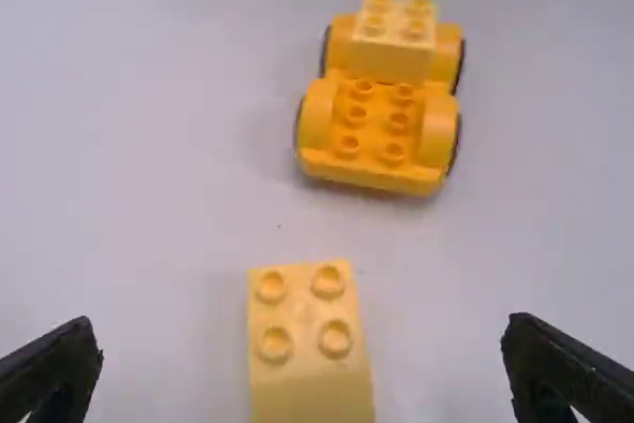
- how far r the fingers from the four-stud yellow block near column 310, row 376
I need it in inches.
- 0.7 inches
